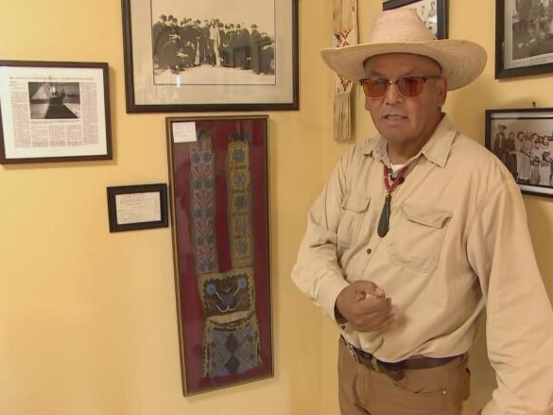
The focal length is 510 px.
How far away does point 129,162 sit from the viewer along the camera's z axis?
190 centimetres

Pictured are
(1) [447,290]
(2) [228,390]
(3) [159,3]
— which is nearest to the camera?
(1) [447,290]

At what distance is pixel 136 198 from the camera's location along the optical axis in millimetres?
1912

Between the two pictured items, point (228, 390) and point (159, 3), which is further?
point (228, 390)

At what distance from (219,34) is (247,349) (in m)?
1.28

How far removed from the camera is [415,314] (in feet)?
4.12

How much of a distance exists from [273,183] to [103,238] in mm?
703

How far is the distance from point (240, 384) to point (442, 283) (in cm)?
127

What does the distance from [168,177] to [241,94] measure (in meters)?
0.43

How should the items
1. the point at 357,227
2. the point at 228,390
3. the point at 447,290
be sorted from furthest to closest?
the point at 228,390 > the point at 357,227 > the point at 447,290

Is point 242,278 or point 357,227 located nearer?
point 357,227

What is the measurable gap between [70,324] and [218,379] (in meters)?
0.63

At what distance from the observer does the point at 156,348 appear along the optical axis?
2.04 metres

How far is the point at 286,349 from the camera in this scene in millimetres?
2279

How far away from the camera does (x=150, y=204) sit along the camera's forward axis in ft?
6.35

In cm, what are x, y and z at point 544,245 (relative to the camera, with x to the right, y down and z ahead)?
(67, 9, 126)

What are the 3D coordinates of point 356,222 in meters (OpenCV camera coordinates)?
(0.23, 0.04, 1.44)

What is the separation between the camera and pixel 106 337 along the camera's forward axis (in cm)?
197

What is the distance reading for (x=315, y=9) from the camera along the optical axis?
6.87 ft

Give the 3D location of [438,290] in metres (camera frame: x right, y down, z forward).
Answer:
(0.39, 0.20, 1.21)

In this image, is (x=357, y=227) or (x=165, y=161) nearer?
(x=357, y=227)

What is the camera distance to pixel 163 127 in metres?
1.92

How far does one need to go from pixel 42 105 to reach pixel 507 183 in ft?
4.85
